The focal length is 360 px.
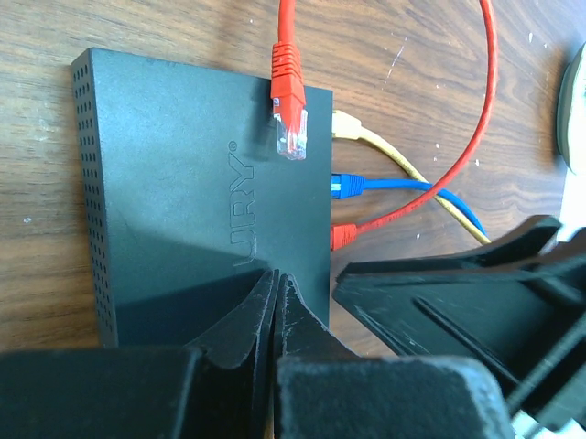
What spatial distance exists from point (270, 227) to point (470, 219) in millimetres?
209

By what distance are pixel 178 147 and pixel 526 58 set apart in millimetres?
429

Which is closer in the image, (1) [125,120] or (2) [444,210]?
(1) [125,120]

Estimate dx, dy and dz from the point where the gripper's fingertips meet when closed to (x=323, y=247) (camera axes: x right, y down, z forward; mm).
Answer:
(20, -13, 22)

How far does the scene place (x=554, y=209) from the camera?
557 mm

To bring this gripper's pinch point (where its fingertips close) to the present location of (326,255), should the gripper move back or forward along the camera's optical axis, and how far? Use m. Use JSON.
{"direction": "forward", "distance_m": 0.024}

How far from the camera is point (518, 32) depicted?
0.366 meters

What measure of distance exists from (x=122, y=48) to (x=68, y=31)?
0.053 ft

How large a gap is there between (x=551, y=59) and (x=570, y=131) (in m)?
0.101

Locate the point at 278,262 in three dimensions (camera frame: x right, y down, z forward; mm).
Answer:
(-9, 17, 153)

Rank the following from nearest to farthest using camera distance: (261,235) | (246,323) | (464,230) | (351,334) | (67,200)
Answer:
(246,323)
(67,200)
(261,235)
(351,334)
(464,230)

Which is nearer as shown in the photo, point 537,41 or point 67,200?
point 67,200

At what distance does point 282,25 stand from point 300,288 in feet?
0.362

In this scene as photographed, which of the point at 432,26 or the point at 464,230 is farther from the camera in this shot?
the point at 464,230

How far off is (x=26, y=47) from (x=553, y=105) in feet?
1.896

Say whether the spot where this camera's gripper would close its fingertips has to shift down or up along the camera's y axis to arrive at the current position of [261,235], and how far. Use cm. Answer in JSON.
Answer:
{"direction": "up", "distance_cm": 1.9}

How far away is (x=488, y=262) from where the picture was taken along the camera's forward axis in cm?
19.4

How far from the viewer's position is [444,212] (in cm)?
30.6

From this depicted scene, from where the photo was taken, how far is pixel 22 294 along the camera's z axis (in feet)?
0.378

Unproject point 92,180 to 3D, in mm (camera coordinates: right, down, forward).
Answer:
(-64, -13, 110)

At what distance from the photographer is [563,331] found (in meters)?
0.133

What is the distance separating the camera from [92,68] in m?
0.097

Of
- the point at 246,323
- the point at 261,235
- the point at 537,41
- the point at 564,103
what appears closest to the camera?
the point at 246,323

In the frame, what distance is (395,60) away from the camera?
0.759 ft

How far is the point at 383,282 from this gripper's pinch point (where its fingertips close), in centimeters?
4.6

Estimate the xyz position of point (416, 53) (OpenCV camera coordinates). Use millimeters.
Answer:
(81, -118, 246)

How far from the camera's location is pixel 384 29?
0.721 feet
